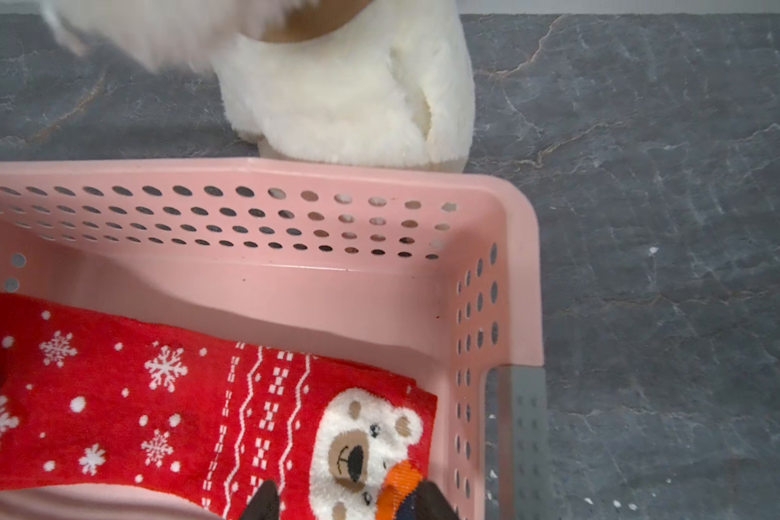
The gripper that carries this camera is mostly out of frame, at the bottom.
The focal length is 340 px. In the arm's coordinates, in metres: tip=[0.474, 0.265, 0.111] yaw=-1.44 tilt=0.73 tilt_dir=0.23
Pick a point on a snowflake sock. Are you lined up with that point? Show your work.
Snowflake sock: pixel (163, 408)
Going straight down, the gripper lands at: (367, 456)
Error right in the image ~ -0.107 m
Error up in the image ~ 0.020 m
Image right, in the arm's axes = (cos(yaw), sin(yaw)) = (cos(-1.44), sin(-1.44)) = (0.130, -0.991)
Image up, in the arm's axes = (-sin(yaw), cos(yaw)) = (0.991, 0.130)
Move = error right * image right + error up * image up = -0.107 * (0.130, -0.991) + 0.020 * (0.991, 0.130) = (0.006, 0.109) m
New position = tip + move = (0.474, 0.265) + (0.006, 0.109) = (0.480, 0.374) m
Distance to move = sqrt(0.006**2 + 0.109**2) = 0.109 m
Lined up (within 0.02 m)? 0.109 >= 0.02, so no
